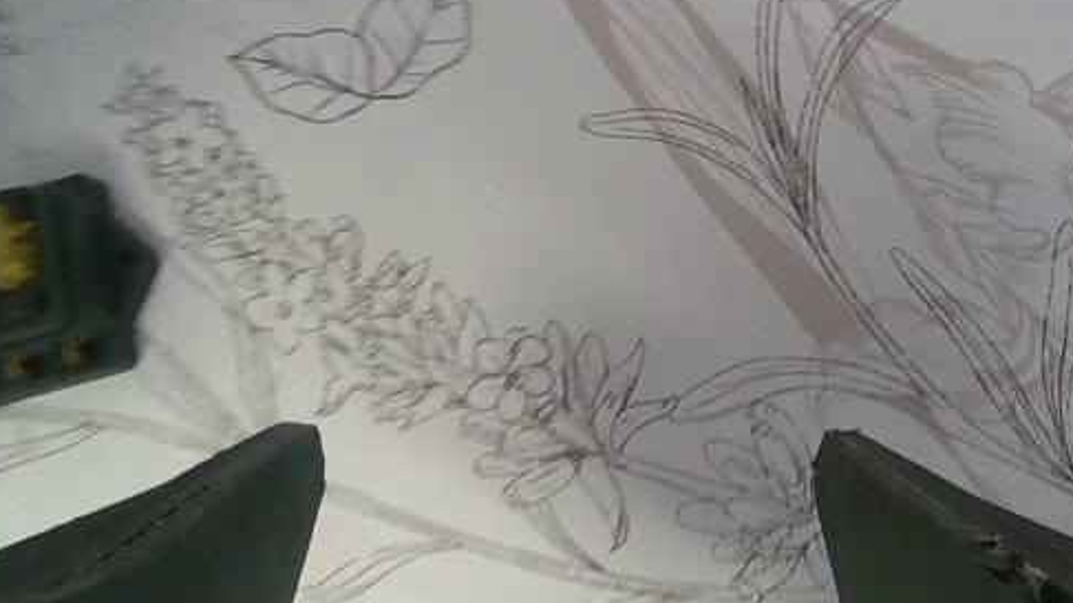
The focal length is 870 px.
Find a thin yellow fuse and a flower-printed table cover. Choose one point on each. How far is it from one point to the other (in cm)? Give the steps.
Thin yellow fuse: pixel (7, 248), depth ≈ 19.6 cm
Flower-printed table cover: pixel (577, 155), depth ≈ 21.9 cm
Difference across the image ≈ 13.2 cm
Depth difference = 21.9 − 19.6 = 2.3 cm
Straight-line distance = √(difference across the image² + depth difference²) = √(13.2² + 2.3²) = 13.4 cm
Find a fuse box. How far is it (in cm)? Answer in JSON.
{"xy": [7, 294], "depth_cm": 19.6}
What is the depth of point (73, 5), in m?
0.24
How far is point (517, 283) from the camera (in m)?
0.22
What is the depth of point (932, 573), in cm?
10.3
